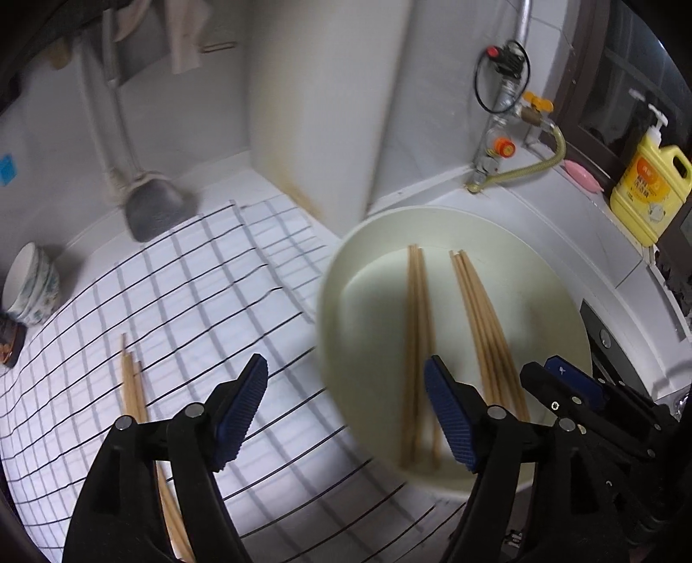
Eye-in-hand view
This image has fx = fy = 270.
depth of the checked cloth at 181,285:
280 millimeters
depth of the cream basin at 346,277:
262 millimeters
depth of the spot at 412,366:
226 millimeters
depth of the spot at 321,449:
199 millimeters
